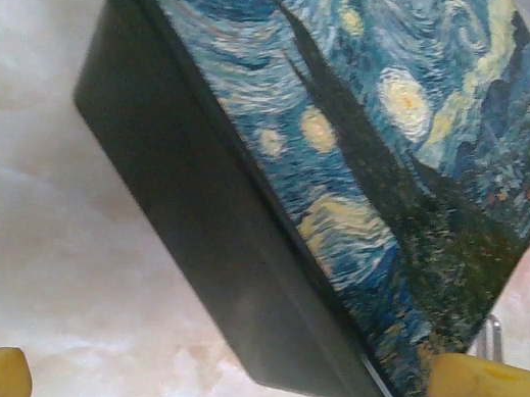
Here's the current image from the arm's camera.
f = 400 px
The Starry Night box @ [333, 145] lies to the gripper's right.
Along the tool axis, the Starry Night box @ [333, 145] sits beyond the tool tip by 0.064 m.
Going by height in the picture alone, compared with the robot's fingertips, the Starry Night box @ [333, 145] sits higher.
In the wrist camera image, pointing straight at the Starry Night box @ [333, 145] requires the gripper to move up.
